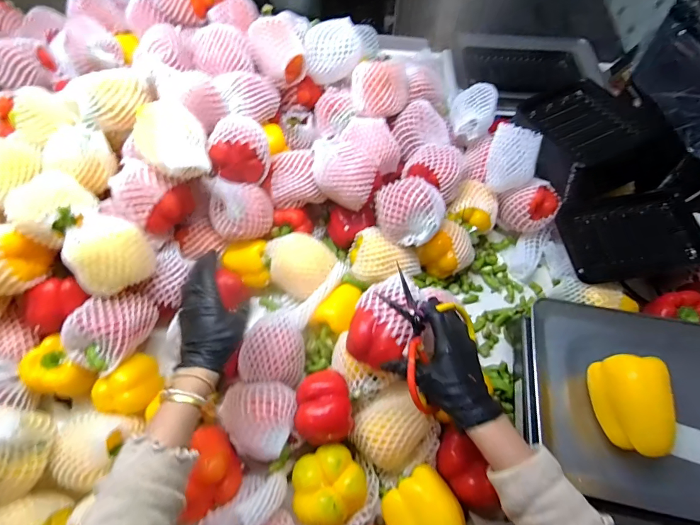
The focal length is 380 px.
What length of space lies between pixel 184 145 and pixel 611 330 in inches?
25.10

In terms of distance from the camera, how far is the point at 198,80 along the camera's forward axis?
58.8 cm

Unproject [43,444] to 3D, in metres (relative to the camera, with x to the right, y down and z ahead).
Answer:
(-0.370, 0.220, 0.460)

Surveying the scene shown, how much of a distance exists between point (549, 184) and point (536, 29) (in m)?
0.959

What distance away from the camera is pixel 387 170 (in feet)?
2.227

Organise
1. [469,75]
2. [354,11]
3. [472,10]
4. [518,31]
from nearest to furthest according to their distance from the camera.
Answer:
[469,75], [518,31], [472,10], [354,11]

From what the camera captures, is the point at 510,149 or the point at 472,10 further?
the point at 472,10

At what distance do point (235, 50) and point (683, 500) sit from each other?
874 millimetres

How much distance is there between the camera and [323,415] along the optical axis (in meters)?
0.455

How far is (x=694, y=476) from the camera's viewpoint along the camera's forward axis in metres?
0.431

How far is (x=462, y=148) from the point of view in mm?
774

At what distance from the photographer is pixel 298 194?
0.646 metres

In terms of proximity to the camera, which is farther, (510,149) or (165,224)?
(510,149)

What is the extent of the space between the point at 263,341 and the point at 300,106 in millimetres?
446

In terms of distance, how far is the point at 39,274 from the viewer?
0.537m

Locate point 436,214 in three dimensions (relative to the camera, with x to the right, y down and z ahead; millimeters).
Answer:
(134, -74, 588)

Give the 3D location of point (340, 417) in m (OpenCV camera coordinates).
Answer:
(-0.011, 0.187, 0.459)

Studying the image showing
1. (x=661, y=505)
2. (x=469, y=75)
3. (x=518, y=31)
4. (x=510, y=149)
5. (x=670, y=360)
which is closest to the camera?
(x=661, y=505)

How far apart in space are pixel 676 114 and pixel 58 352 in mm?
1043

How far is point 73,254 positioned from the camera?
491 millimetres

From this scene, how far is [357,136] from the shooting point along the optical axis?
680 mm

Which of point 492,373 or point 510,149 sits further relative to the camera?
point 510,149

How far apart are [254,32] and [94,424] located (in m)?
0.633
